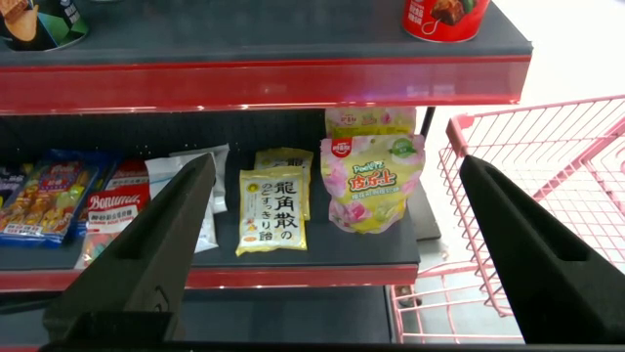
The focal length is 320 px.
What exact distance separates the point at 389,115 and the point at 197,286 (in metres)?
0.479

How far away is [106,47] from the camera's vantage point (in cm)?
27.8

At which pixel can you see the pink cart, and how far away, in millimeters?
(458, 129), 509 millimeters

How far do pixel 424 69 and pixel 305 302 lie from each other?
2.612ft

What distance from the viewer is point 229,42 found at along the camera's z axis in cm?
27.5

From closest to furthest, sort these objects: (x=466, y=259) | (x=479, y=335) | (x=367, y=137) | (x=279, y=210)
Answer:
1. (x=367, y=137)
2. (x=279, y=210)
3. (x=479, y=335)
4. (x=466, y=259)

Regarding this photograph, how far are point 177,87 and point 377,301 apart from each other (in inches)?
32.87

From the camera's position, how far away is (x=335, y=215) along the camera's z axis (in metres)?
0.641

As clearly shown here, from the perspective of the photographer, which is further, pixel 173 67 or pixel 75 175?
pixel 75 175

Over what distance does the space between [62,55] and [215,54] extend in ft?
0.431

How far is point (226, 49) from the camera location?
0.268 metres

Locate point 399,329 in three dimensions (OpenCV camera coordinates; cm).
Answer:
(24.5, 40.9, 87.0)

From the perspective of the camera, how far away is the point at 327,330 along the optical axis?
34.49 inches

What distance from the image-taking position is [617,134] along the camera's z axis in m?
0.597

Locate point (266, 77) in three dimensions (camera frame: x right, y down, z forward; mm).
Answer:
(-36, -84, 268)

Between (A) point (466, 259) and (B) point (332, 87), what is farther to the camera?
(A) point (466, 259)

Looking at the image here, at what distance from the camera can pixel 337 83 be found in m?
0.271

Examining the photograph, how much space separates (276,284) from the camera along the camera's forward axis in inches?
24.04
